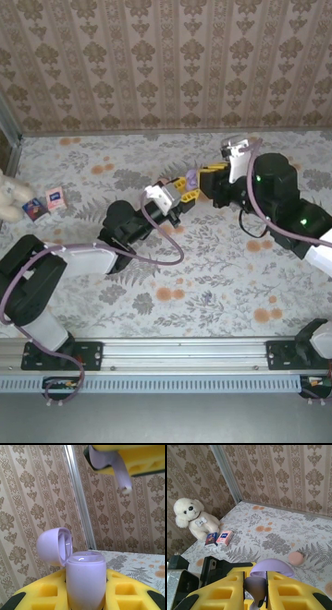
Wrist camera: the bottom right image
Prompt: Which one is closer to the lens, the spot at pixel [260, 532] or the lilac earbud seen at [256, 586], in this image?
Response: the lilac earbud seen at [256, 586]

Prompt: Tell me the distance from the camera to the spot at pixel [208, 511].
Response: 802 mm

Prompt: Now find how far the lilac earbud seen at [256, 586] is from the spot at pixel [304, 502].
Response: 603 mm

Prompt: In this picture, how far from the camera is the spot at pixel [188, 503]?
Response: 617 mm

